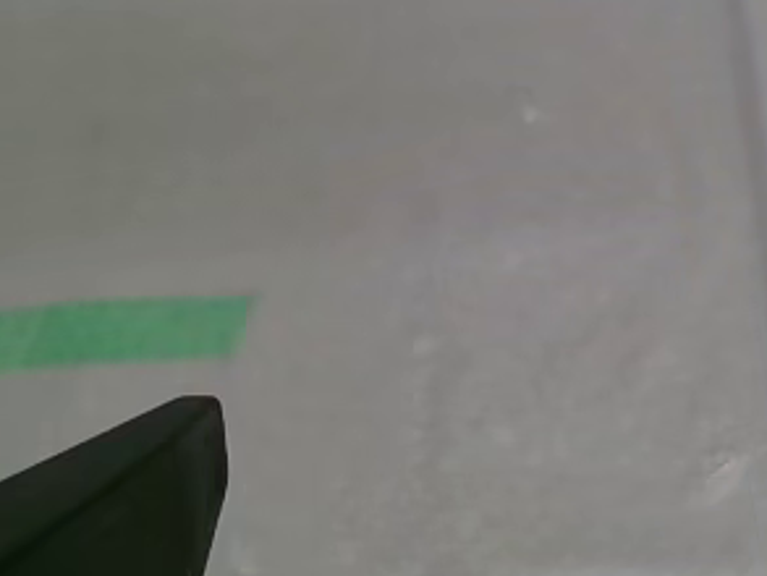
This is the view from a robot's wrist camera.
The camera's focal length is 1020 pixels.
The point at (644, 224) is 0 inches above the table.
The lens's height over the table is 12 inches.
